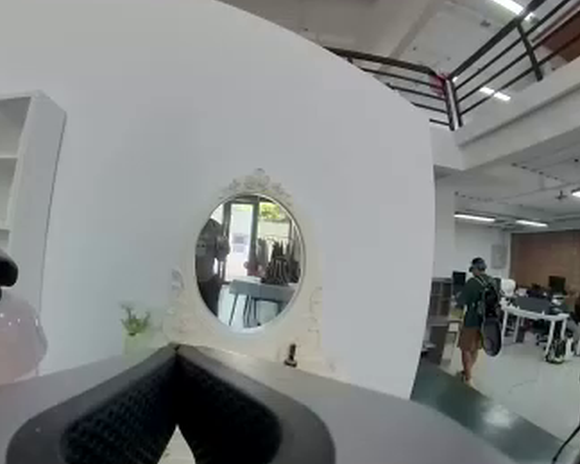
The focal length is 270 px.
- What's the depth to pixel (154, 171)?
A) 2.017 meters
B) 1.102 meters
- B) 1.102 meters
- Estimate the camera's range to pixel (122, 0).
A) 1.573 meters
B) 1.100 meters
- B) 1.100 meters
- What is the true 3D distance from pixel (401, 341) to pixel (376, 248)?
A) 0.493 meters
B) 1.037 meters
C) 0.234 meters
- A) 0.493 meters
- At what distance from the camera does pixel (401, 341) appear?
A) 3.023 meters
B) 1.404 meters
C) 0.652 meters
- B) 1.404 meters
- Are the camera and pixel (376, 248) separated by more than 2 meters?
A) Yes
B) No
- B) No
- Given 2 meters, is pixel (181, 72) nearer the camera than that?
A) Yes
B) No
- A) Yes
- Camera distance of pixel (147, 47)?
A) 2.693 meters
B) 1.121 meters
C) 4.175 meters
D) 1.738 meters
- B) 1.121 meters
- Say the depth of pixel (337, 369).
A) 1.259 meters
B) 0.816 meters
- A) 1.259 meters
